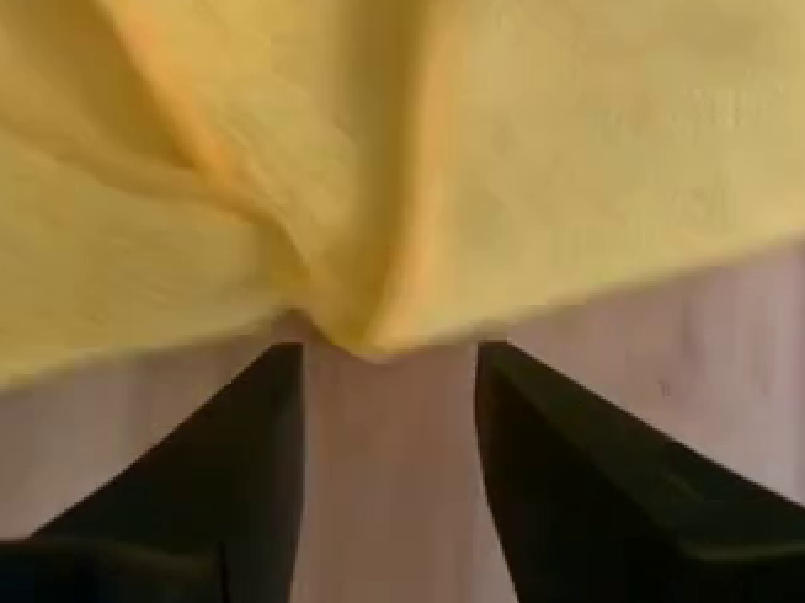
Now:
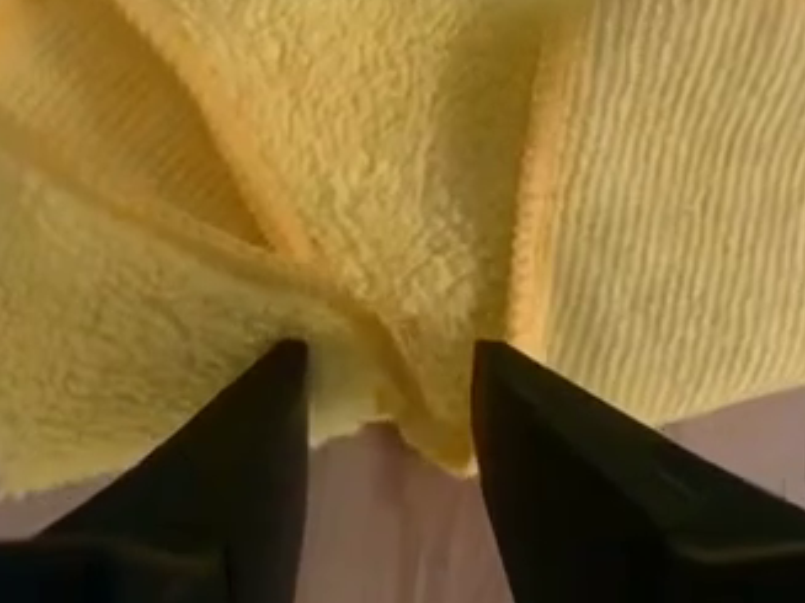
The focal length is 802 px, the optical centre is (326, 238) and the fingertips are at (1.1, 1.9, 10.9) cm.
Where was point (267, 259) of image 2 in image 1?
[188, 177]
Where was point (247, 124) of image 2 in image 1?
[169, 58]
